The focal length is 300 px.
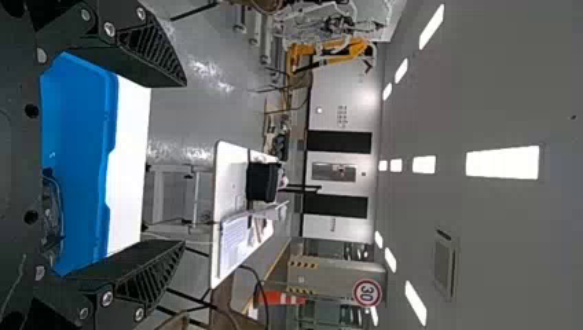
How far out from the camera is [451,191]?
377.5cm

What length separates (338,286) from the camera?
24.231ft

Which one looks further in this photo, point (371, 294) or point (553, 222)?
point (371, 294)

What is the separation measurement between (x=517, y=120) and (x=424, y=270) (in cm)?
290.8

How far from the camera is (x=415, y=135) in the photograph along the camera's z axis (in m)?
5.42

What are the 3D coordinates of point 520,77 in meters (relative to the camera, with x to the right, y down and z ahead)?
(1.950, -0.734, 2.519)

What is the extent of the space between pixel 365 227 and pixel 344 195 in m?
1.10

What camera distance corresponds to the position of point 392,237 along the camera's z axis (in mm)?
6826

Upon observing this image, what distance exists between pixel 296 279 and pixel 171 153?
618.9cm

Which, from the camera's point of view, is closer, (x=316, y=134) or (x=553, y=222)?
(x=553, y=222)

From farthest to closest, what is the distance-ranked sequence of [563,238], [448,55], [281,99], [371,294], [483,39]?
[281,99]
[371,294]
[448,55]
[483,39]
[563,238]

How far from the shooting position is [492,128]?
114.41 inches

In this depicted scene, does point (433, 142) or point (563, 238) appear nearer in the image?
point (563, 238)

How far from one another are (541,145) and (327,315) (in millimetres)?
9229

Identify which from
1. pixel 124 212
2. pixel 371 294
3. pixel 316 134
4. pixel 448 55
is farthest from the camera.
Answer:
pixel 316 134

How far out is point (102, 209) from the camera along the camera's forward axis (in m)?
0.42

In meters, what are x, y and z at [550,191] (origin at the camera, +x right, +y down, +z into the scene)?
(1.846, 0.203, 2.106)

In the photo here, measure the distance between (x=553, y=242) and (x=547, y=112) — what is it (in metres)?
0.94

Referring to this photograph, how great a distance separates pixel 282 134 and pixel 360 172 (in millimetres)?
3731

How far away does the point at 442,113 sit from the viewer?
4238 millimetres

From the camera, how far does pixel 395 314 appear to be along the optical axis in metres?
6.10

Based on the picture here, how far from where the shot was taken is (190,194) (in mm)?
2372

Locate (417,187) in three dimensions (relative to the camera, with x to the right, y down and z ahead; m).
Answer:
(2.184, 0.424, 5.183)
